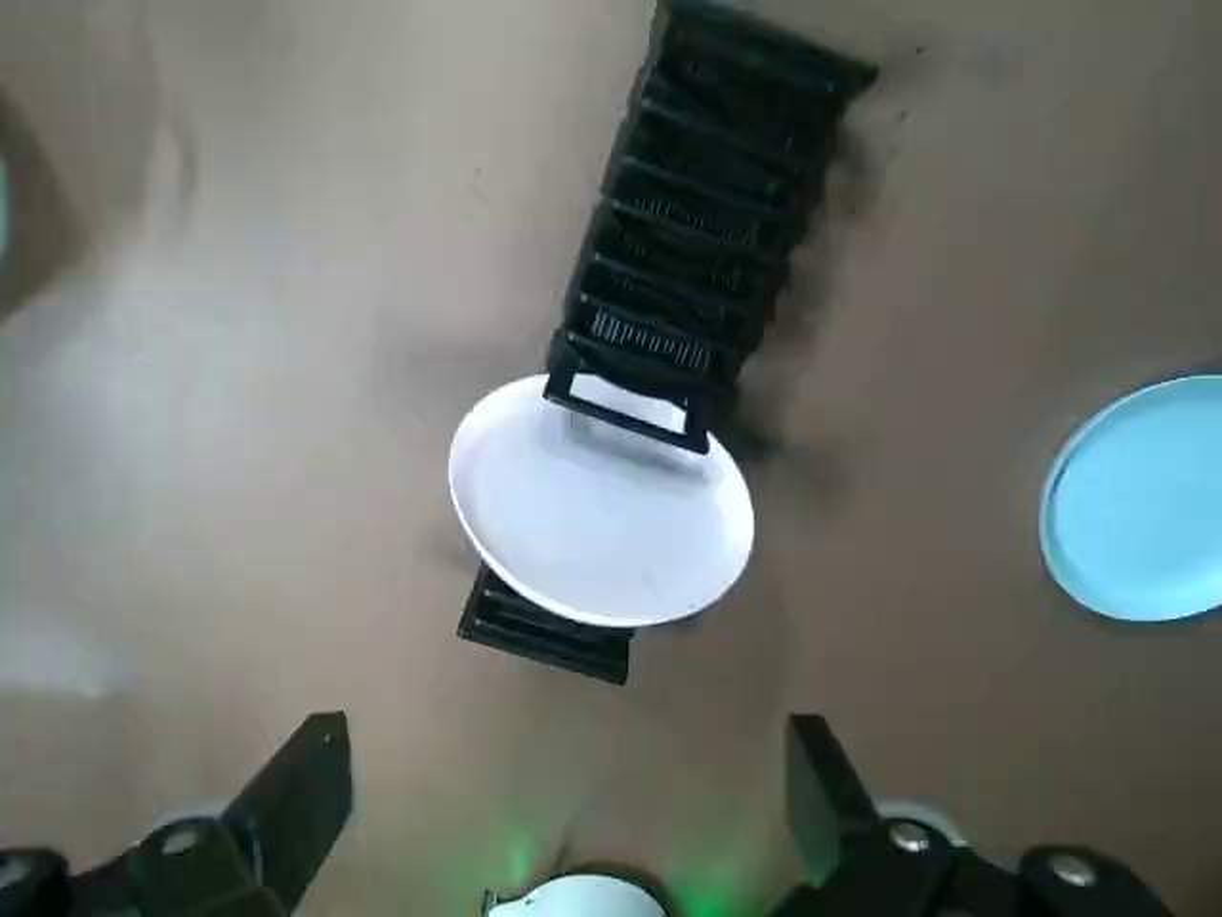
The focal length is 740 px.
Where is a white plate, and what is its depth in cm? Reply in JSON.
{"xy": [600, 507], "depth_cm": 45.3}
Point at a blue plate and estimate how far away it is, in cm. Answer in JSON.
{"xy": [1142, 503], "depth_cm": 52.4}
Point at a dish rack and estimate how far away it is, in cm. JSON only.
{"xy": [697, 209], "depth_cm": 43.6}
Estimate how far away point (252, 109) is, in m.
0.46
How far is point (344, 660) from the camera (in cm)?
59.0
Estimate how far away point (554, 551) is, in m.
0.41
